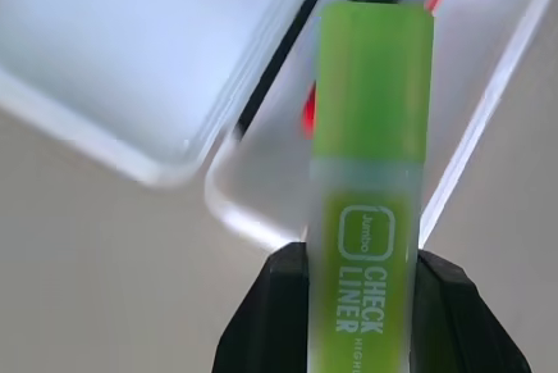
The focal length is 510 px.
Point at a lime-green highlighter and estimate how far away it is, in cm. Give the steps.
Pixel: (366, 204)
Opposite edges: (309, 228), (416, 235)
Size in pixels = √((416 - 309)² + (235 - 228)²) = 107 px
True size ≈ 2.3 cm
Depth = focal length · true size / size in pixels = 510 · 2.3 / 107 = 11.0 cm
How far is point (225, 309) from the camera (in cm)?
20.1
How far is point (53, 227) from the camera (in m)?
0.229
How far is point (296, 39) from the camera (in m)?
0.214
